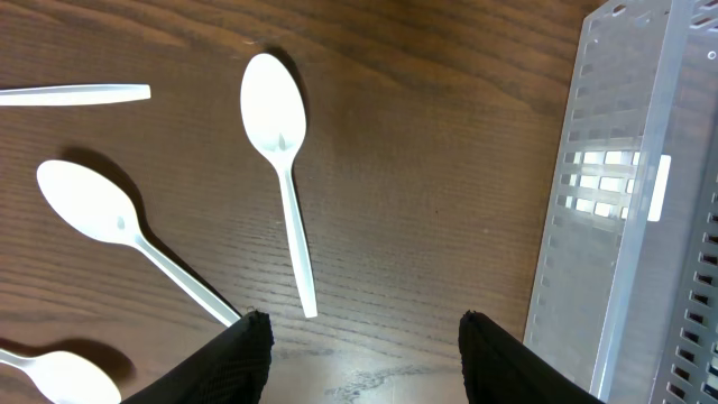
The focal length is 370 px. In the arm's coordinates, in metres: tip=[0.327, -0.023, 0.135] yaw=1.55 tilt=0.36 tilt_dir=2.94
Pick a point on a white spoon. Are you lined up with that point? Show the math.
White spoon: at (71, 380)
Spot straight below the gripper: (346, 231)
Offset right in the image ~ -0.182 m
Offset up in the image ~ -0.102 m
Image right, in the arm's axes = (cos(yaw), sin(yaw)) = (cos(1.55), sin(1.55)) = (0.021, 1.000)
Image up, in the arm's axes = (-sin(yaw), cos(yaw)) = (-1.000, 0.021)
Move = offset right * image right + offset up * image up = -0.182 * (0.021, 1.000) + (-0.102) * (-1.000, 0.021) = (0.098, -0.184) m
Goal = tip + move = (0.327, -0.023) + (0.098, -0.184) = (0.425, -0.207) m
Length of the move = sqrt(0.098**2 + (-0.184)**2) = 0.208 m
Lined up (within 0.02 m)? 0.208 >= 0.02, so no
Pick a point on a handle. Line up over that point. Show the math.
Handle: at (295, 229)
Spot straight below the gripper: (346, 231)
Offset right in the image ~ -0.033 m
Offset up in the image ~ 0.001 m
Image right, in the arm's axes = (cos(yaw), sin(yaw)) = (cos(1.55), sin(1.55)) = (0.021, 1.000)
Image up, in the arm's axes = (-sin(yaw), cos(yaw)) = (-1.000, 0.021)
Move = offset right * image right + offset up * image up = -0.033 * (0.021, 1.000) + 0.001 * (-1.000, 0.021) = (-0.002, -0.033) m
Goal = tip + move = (0.327, -0.023) + (-0.002, -0.033) = (0.325, -0.056) m
Length of the move = sqrt((-0.002)**2 + (-0.033)**2) = 0.033 m
Lined up before moving (within 0.02 m)? 0.033 >= 0.02, so no
